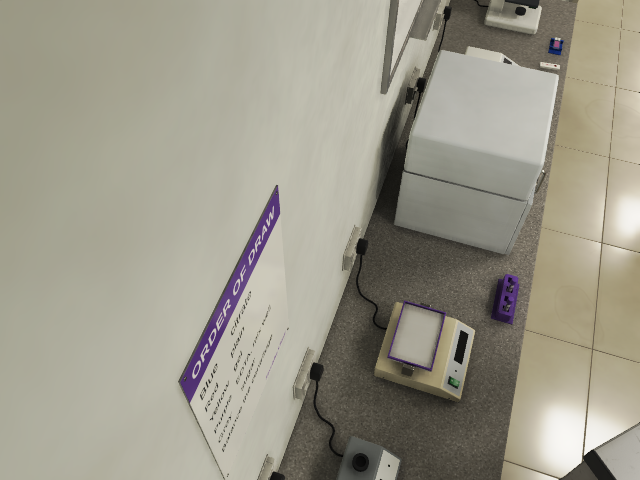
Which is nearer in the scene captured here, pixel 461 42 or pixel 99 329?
pixel 99 329

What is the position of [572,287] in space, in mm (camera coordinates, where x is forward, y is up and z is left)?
(2878, -223, -1183)

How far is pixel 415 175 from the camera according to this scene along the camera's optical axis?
5.841 feet

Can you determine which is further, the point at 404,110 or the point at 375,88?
the point at 404,110

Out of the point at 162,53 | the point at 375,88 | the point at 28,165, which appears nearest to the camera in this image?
the point at 28,165

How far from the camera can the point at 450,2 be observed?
2724 millimetres

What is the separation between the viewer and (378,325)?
1.768 m

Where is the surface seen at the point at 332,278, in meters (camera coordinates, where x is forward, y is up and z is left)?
(1.573, -0.099, -0.032)

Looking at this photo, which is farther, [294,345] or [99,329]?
[294,345]

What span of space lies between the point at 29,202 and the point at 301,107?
1.795 feet

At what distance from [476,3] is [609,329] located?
1.570 meters

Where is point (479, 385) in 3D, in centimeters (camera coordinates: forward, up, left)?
(169.3, -40.1, -44.0)

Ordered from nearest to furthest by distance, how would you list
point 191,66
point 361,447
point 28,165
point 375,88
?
1. point 28,165
2. point 191,66
3. point 375,88
4. point 361,447

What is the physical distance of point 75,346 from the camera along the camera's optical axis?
0.447 m

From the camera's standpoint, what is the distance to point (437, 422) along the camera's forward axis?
1.633m

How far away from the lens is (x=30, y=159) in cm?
34.6

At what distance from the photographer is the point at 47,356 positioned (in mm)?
415

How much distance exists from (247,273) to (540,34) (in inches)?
88.70

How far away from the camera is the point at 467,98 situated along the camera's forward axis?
1733 mm

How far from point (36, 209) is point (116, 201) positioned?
0.088m

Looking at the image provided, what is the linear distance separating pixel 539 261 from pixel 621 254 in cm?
41.1

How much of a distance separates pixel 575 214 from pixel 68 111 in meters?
3.123

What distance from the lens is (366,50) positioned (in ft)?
3.924
